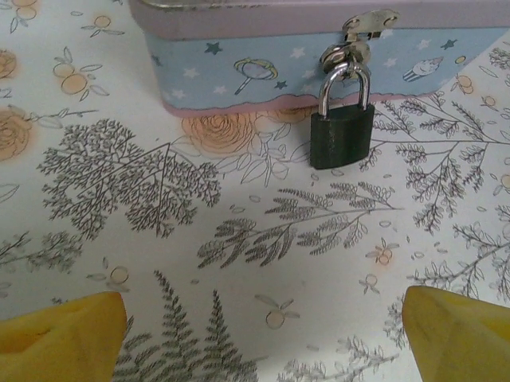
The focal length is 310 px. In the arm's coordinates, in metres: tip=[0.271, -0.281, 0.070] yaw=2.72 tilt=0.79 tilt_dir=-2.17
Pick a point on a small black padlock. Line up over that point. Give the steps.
Small black padlock: at (340, 131)
Spot straight below the gripper: (242, 301)
Error right in the image ≈ 0.043 m
Error up in the image ≈ 0.076 m
Image right, in the arm's axes = (cos(yaw), sin(yaw)) = (cos(2.72), sin(2.72)) = (-0.912, 0.409)
Image up, in the arm's axes = (-sin(yaw), cos(yaw)) = (-0.409, -0.912)
Move = error right × image right + error up × image up = 0.043 × (-0.912, 0.409) + 0.076 × (-0.409, -0.912) = (-0.070, -0.052) m
Target = tip + move = (0.271, -0.281) + (-0.070, -0.052) = (0.201, -0.333) m
Length of the move = √((-0.070)² + (-0.052)²) = 0.087 m
Lined up already (within 0.02 m)? 0.087 ≥ 0.02, so no
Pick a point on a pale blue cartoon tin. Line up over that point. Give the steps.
Pale blue cartoon tin: at (229, 56)
Spot straight below the gripper: (242, 301)
Error right in the image ≈ -0.013 m
Error up in the image ≈ 0.093 m
Image right, in the arm's axes = (cos(yaw), sin(yaw)) = (cos(2.72), sin(2.72)) = (-0.912, 0.409)
Image up, in the arm's axes = (-sin(yaw), cos(yaw)) = (-0.409, -0.912)
Move = error right × image right + error up × image up = -0.013 × (-0.912, 0.409) + 0.093 × (-0.409, -0.912) = (-0.026, -0.090) m
Target = tip + move = (0.271, -0.281) + (-0.026, -0.090) = (0.245, -0.371) m
Length of the move = √((-0.026)² + (-0.090)²) = 0.094 m
Lined up already (within 0.02 m)? 0.094 ≥ 0.02, so no
